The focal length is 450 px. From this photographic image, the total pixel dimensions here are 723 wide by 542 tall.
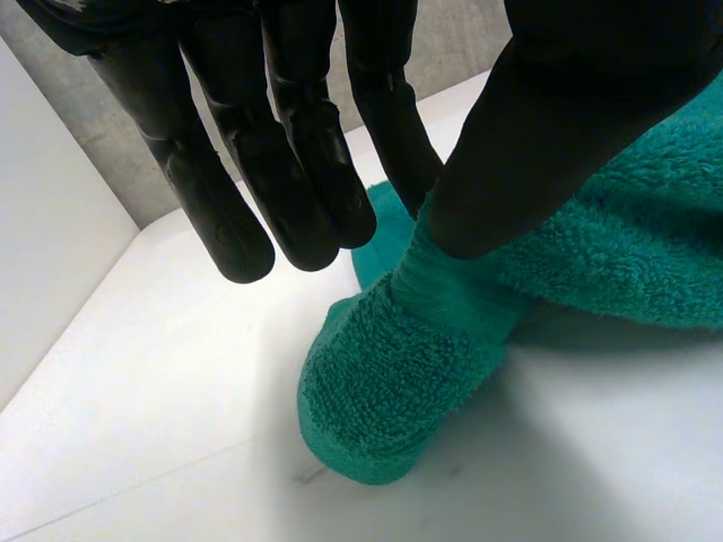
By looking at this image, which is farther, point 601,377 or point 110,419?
point 110,419

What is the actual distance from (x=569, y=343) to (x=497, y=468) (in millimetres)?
61

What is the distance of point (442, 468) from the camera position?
150 millimetres

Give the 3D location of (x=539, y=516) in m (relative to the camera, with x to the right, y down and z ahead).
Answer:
(0.051, 0.069, 0.126)

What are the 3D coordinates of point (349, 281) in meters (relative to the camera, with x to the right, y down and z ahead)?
(-0.008, 0.004, 0.283)

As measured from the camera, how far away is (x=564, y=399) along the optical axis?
0.155 metres

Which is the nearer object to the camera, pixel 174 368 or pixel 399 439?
pixel 399 439

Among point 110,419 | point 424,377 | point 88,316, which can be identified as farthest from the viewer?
point 88,316

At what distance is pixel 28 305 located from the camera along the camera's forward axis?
411 millimetres

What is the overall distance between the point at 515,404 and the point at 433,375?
4.7 cm

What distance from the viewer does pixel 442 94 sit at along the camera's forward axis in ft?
2.097

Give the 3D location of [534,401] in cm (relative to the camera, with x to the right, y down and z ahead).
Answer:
(6.2, 4.6, 15.9)

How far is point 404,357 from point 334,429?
31 mm

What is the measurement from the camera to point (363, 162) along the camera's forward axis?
1.710 ft

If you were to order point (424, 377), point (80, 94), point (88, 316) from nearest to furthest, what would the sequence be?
point (424, 377) → point (88, 316) → point (80, 94)

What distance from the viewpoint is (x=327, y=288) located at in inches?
11.35

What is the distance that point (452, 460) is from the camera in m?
0.151

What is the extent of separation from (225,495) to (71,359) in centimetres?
26.4

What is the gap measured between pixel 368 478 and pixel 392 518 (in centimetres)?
1.4

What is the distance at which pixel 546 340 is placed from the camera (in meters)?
0.180

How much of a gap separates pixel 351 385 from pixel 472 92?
552 millimetres

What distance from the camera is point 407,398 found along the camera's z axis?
0.434 ft

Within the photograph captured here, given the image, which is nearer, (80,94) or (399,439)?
(399,439)
